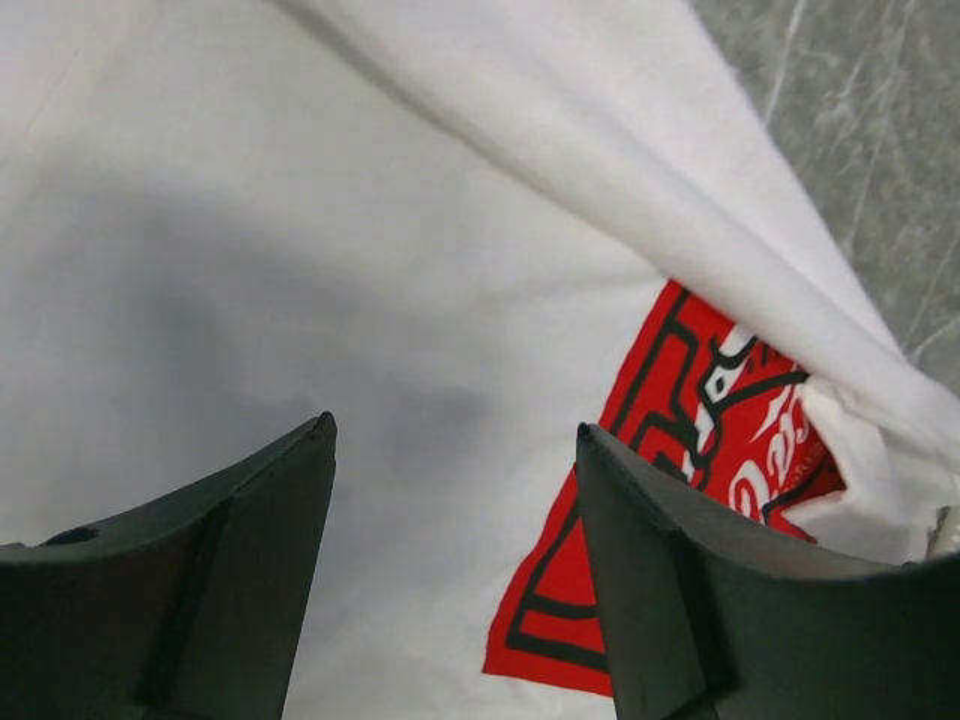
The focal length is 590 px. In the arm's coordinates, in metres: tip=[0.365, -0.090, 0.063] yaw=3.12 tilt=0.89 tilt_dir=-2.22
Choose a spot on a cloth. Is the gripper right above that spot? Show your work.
Cloth: at (471, 228)
Where the gripper would land: (377, 397)
Gap right in the image ~ 0.033 m
Gap up in the image ~ 0.053 m
Image right, in the arm's axes = (cos(yaw), sin(yaw)) = (cos(3.12), sin(3.12)) = (-1.000, 0.022)
Image up, in the arm's axes = (-sin(yaw), cos(yaw)) = (-0.022, -1.000)
Move = gap right * image right + gap up * image up = 0.033 * (-1.000, 0.022) + 0.053 * (-0.022, -1.000) = (-0.034, -0.052) m
New position = tip + move = (0.365, -0.090) + (-0.034, -0.052) = (0.331, -0.142) m
Length of the move = sqrt((-0.034)**2 + (-0.052)**2) = 0.062 m
Lined up (within 0.02 m)? 0.062 >= 0.02, so no
